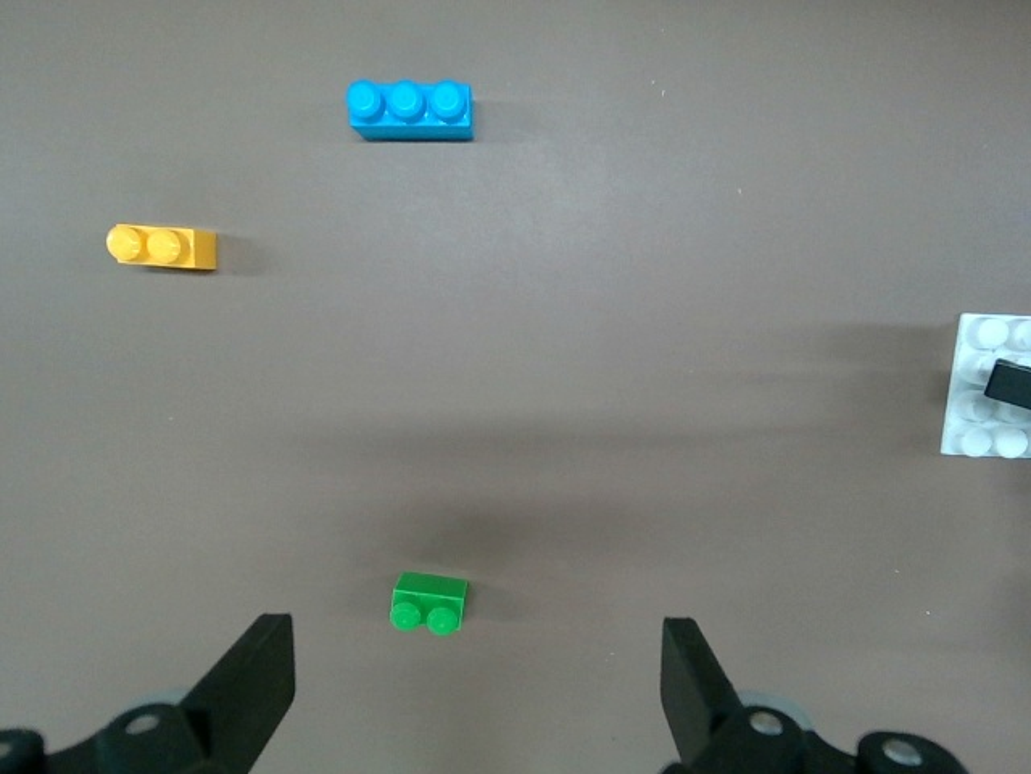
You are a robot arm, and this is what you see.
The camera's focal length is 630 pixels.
Is a leftward move in the image the correct choice for getting from the green brick at (427, 600) to the yellow block at (145, 245)? yes
With x increasing toward the image's left edge, which of the green brick at (427, 600) or the yellow block at (145, 245) has the larger x? the yellow block
If the items were listed from top to bottom as they appear in the image, would the green brick at (427, 600) come after the yellow block at (145, 245)? yes
If someone viewed this photo upside down, would the green brick at (427, 600) look lower than the yellow block at (145, 245) to them? no
